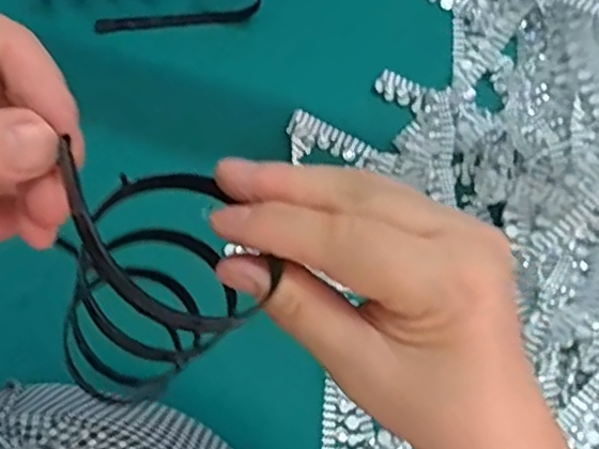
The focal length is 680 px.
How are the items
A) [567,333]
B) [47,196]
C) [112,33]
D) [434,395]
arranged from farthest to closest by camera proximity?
1. [112,33]
2. [567,333]
3. [434,395]
4. [47,196]

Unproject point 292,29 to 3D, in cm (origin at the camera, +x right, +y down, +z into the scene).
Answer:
(-0.7, -16.6, 57.6)

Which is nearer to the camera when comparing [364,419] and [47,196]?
[47,196]

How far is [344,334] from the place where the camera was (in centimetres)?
21.4

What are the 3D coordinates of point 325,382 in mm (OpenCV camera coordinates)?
(18, 119, 526)

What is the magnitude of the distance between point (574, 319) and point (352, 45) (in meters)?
0.272

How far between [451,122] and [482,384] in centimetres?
37.2

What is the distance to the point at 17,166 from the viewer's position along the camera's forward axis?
0.560 feet

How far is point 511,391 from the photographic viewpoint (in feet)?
0.719

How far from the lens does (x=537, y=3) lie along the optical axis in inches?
23.04

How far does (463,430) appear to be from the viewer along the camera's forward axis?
0.718 ft

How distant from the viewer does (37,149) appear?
6.79 inches

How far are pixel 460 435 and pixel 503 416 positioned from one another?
1.5 centimetres

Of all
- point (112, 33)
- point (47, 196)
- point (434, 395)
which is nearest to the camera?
point (47, 196)

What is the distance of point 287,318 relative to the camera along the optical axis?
0.717 ft

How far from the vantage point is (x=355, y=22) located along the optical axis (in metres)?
0.584

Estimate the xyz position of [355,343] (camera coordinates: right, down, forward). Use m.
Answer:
(0.016, 0.036, 0.213)

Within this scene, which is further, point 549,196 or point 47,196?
point 549,196

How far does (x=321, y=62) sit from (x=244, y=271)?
0.392m

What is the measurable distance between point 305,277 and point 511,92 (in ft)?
1.346

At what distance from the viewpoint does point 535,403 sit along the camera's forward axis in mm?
224

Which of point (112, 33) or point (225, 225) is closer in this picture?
point (225, 225)

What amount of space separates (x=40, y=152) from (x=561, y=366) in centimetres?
44.2
